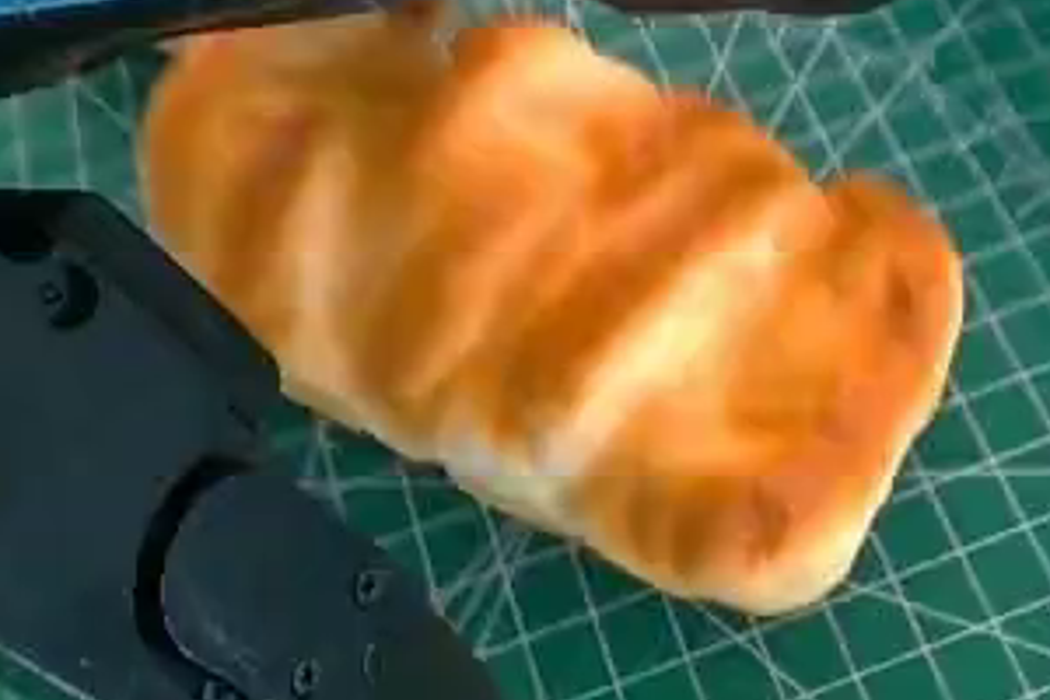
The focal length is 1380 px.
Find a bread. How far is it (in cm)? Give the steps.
Position in the image: (561, 299)
Endpoints: (156, 87), (909, 452)
Size in pixels = √((909 − 156)² + (452 − 87)²) = 837 px
Real size ≈ 10.4 cm
Distance from the camera = focal length × real size ÷ size in pixels = 1380 × 10.4 ÷ 837 = 17.1 cm
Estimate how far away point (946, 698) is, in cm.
17.0
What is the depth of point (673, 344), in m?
0.157
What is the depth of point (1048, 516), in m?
0.181
